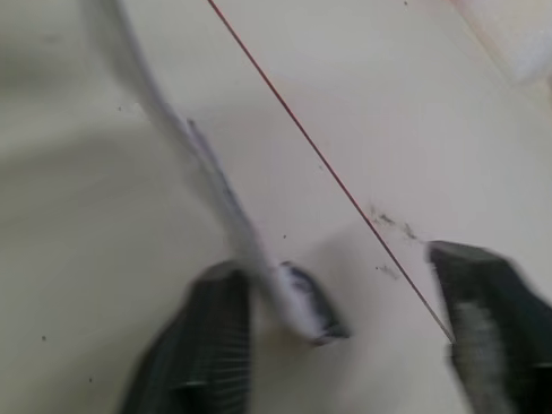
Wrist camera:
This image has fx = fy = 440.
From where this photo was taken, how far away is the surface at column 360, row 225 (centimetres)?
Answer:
15.5 cm
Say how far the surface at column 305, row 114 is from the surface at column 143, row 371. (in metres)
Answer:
0.122 m
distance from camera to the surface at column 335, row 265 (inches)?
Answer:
5.5 in
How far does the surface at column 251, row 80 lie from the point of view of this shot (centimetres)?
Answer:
16.1 cm
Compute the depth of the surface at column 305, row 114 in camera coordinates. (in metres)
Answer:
0.168 m
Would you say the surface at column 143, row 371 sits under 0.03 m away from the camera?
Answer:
no
